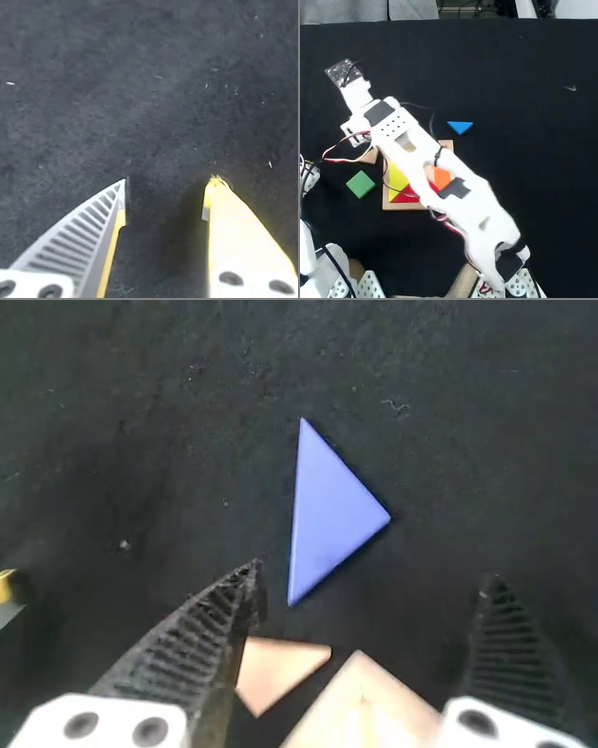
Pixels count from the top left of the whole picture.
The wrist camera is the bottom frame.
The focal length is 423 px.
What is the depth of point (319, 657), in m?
0.162
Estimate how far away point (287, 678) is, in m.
0.162
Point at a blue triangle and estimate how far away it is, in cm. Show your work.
Location: (327, 514)
Edges: (293, 512), (389, 518)
Size in pixels = sqrt((389 - 293)^2 + (518 - 512)^2) = 96 px
Real size: about 3.7 cm
Distance from the camera = focal length * real size / size in pixels = 423 * 3.7 / 96 = 16.3 cm
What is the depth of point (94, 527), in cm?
16.9
